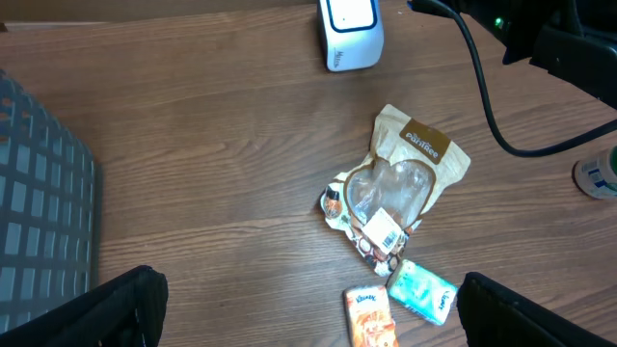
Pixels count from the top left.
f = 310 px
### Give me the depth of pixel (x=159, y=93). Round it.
49 centimetres

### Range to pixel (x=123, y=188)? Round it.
44 centimetres

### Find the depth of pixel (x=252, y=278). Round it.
41 centimetres

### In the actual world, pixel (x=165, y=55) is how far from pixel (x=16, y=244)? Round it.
36 centimetres

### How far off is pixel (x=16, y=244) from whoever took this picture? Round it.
26 centimetres

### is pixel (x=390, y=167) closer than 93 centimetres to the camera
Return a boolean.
true

